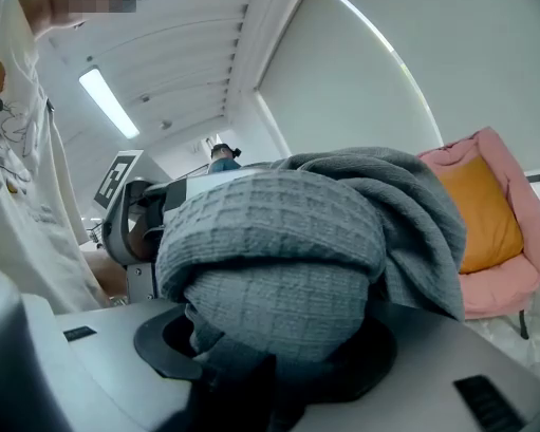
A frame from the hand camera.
Tell me the distance between the camera and pixel column 226, row 96. Report lengths in centimetres. 238 cm.
Which is the more distant of pixel column 192, row 118 and pixel column 198, row 98? Pixel column 192, row 118.
Say the depth of pixel column 348, row 80. Report lengths in centimetres. 105 cm.
Please determine how far apart pixel column 299, row 67 and pixel column 203, row 124 are. Report lengths in centimetres. 221 cm.
distance from pixel column 348, row 80 to pixel column 192, row 118? Report lengths in centimetres. 260 cm.
